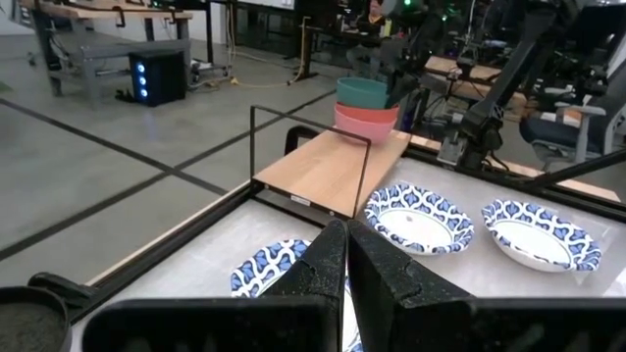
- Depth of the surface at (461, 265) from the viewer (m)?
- 0.509 m.
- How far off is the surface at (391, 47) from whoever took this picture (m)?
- 0.615 m.
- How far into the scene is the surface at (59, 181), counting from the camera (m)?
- 1.898 m.
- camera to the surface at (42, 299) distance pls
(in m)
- 0.349 m.
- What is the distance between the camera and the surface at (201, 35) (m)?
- 4.579 m.
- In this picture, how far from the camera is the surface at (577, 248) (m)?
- 0.541 m.
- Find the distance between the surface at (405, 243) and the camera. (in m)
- 0.476 m.
